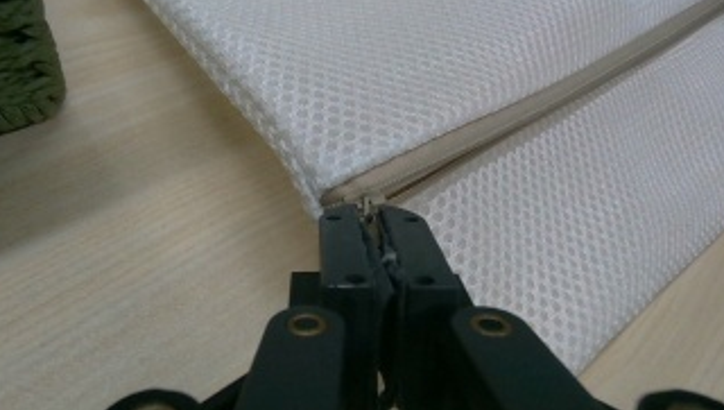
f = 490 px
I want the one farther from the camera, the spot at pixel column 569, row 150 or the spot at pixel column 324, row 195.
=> That's the spot at pixel column 569, row 150.
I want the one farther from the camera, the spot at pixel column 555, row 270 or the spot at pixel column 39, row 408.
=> That's the spot at pixel column 555, row 270.
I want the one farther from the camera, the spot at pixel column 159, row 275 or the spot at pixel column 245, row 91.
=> That's the spot at pixel column 245, row 91.
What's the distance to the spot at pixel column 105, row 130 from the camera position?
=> Close to 15 cm.
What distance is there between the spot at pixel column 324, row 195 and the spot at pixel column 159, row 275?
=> Close to 5 cm.
